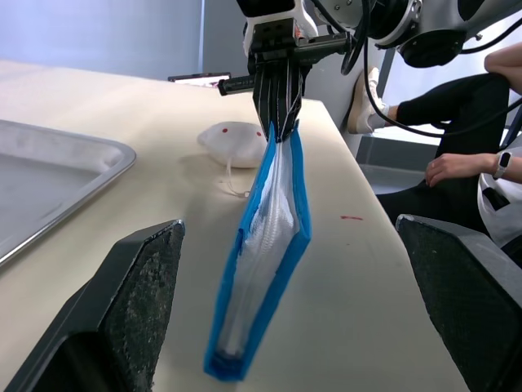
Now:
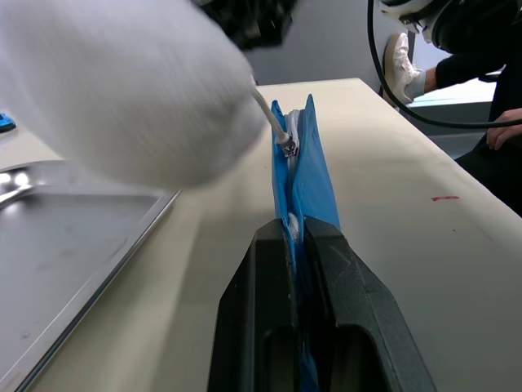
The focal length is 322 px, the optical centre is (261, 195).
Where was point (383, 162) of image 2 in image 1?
[314, 180]
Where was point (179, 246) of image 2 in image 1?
[110, 219]
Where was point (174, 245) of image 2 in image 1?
[107, 218]
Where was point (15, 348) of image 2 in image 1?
out of view
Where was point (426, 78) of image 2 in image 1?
[388, 113]
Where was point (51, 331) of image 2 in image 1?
out of view
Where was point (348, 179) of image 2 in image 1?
hidden
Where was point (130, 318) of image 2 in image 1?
[50, 273]
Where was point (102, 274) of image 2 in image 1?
[31, 232]
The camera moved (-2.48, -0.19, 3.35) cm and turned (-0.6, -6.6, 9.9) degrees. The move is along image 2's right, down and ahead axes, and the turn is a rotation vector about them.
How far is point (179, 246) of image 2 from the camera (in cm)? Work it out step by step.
In image 1: (110, 219)
Lens distortion: small
Corrected for the turn = (110, 219) rotated by (0.6, 6.6, -9.9) degrees = (159, 236)
Shift in x = 159 - 179 = -20 px
Pixels from centre = 159 - 261 = -102 px
Depth = (focal length * move right - pixels from centre * move ahead) / shift = (322 * (-2.48) - (-102) * 3.35) / (-20) = (-798.56 - (-341.7)) / (-20) = -456.86 / (-20) = 22.8 cm
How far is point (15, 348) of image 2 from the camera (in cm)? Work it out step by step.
In image 1: out of view, so can't triangulate
Estimated depth ≈ 16.0 cm
